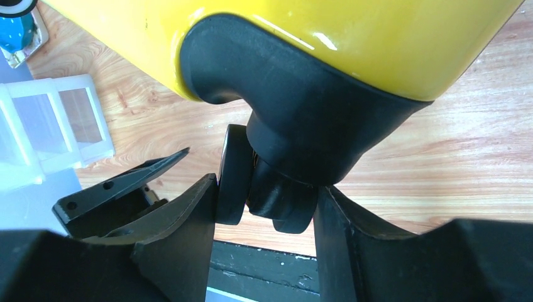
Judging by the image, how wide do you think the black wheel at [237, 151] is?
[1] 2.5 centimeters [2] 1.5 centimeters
2

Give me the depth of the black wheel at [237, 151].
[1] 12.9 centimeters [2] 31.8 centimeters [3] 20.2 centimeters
1

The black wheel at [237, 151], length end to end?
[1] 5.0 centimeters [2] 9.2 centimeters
1

